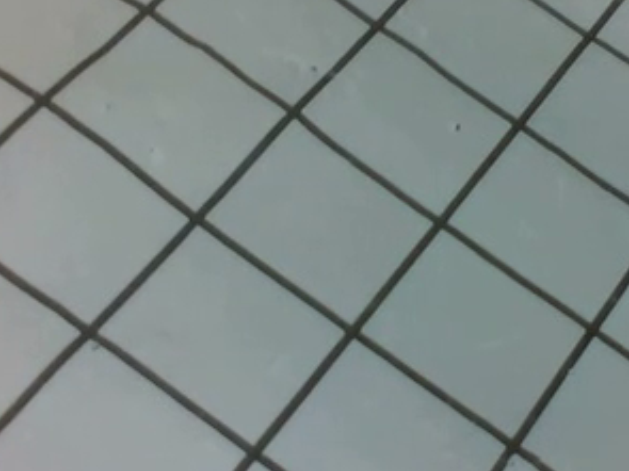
The point at (418, 299) appears at a camera distance of 32.4 centimetres.
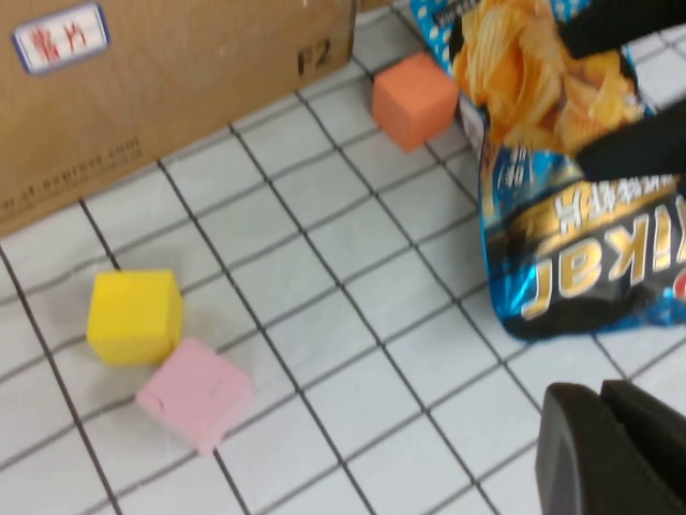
The point at (336, 406) appears at a camera distance of 31.7 centimetres.
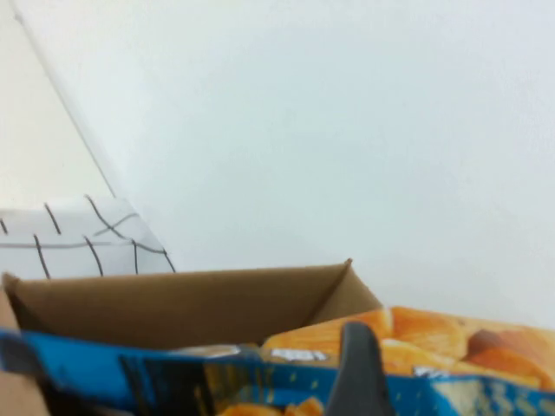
The point at (98, 400) appears at a camera distance of 15.4 centimetres.
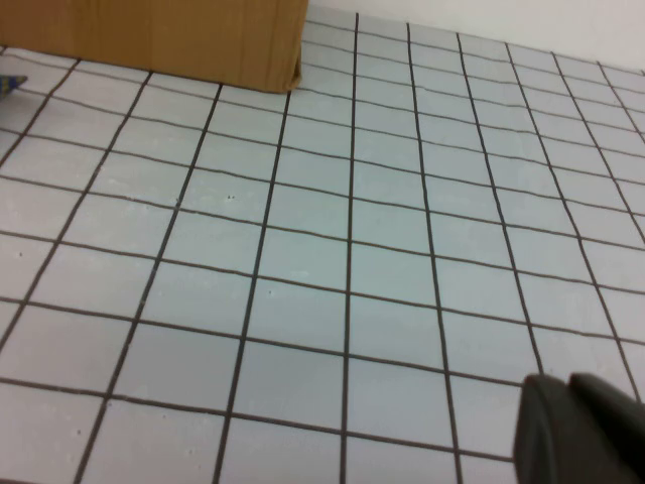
The point at (515, 313) appears at a camera distance of 33.0 centimetres.
